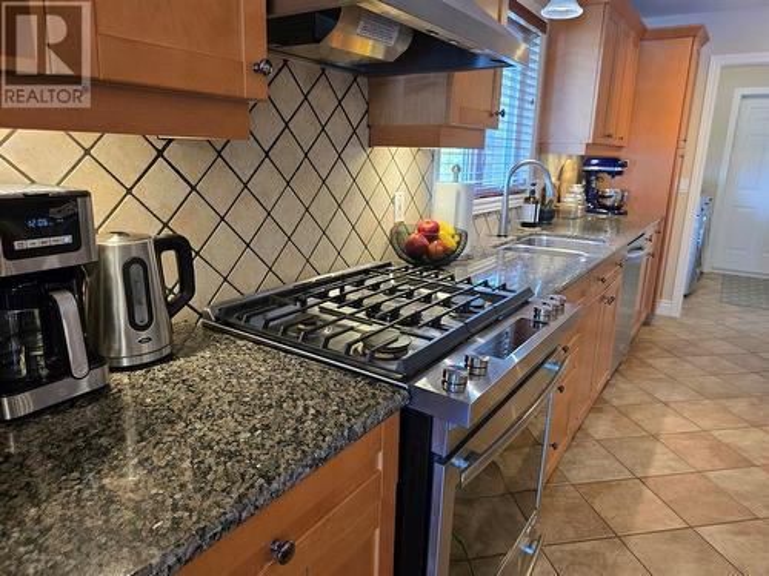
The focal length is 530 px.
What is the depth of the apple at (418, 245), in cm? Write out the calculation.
Endpoints: (403, 245), (429, 245)
Real size ≈ 9.3 cm
Size in pixels = 429 - 403 = 26 px
Distance = focal length * real size / size in pixels = 530 * 9.3 / 26 = 189.6 cm
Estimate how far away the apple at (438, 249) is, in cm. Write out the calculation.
Endpoints: (427, 249), (449, 249)
Real size ≈ 8.0 cm
Size in pixels = 449 - 427 = 22 px
Distance = focal length * real size / size in pixels = 530 * 8.0 / 22 = 192.7 cm
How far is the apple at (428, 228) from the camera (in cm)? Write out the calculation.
Endpoints: (416, 229), (439, 229)
Real size ≈ 8.4 cm
Size in pixels = 439 - 416 = 23 px
Distance = focal length * real size / size in pixels = 530 * 8.4 / 23 = 193.6 cm
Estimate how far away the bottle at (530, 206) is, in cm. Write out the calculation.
Endpoints: (532, 181), (529, 226)
Real size ≈ 26.8 cm
Size in pixels = sqrt((532 - 529)^2 + (226 - 181)^2) = 45 px
Distance = focal length * real size / size in pixels = 530 * 26.8 / 45 = 315.6 cm
